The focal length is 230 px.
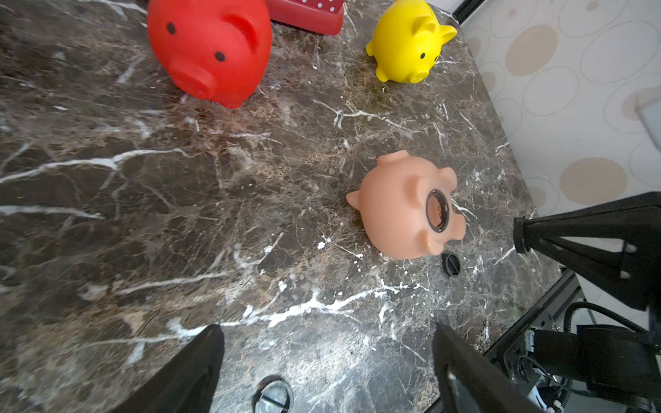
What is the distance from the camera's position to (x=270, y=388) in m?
0.215

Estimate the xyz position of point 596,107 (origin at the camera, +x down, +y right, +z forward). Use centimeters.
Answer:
(-20.8, 59.4, 52.7)

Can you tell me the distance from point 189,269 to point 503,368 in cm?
46.6

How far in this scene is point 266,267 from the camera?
0.801ft

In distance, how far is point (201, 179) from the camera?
23.6 centimetres

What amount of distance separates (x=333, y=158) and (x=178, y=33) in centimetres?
20.1

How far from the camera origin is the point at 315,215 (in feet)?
0.941

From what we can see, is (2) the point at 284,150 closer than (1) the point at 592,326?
Yes

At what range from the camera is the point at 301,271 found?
260 mm

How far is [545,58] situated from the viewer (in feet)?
1.908

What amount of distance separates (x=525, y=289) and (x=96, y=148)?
687 millimetres

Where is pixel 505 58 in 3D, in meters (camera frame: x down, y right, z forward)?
(-0.381, 0.481, 0.644)

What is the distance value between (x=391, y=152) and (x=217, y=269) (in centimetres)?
30.0

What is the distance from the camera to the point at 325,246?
0.283 meters

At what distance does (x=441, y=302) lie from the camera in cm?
35.2

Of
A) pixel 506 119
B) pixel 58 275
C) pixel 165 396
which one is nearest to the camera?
pixel 165 396

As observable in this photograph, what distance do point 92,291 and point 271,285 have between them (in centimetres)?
14.0

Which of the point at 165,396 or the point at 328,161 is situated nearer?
the point at 165,396

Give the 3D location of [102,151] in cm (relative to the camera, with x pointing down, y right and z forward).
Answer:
(-4.6, -20.3, 20.3)

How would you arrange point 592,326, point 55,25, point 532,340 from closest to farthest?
1. point 55,25
2. point 592,326
3. point 532,340

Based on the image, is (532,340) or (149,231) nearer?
(149,231)

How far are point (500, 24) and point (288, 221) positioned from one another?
800 mm

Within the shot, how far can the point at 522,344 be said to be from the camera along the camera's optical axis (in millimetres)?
401
